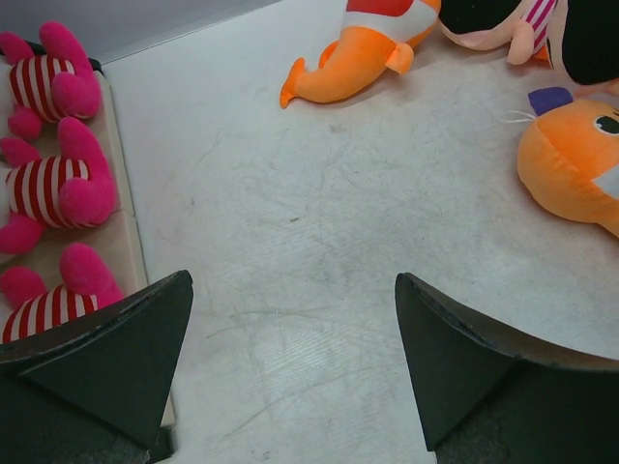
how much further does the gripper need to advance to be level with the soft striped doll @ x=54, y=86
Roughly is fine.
0.30m.
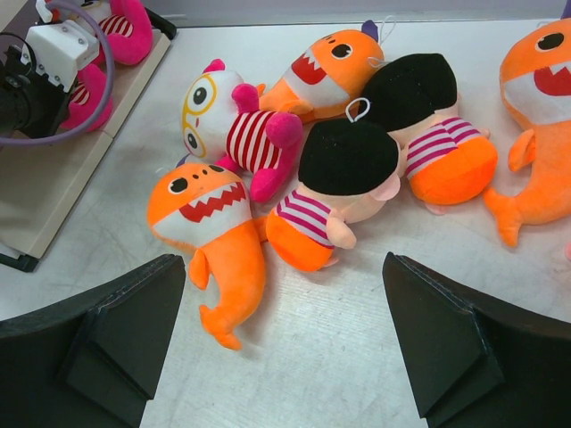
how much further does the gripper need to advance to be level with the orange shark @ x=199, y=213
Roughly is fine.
0.17m.
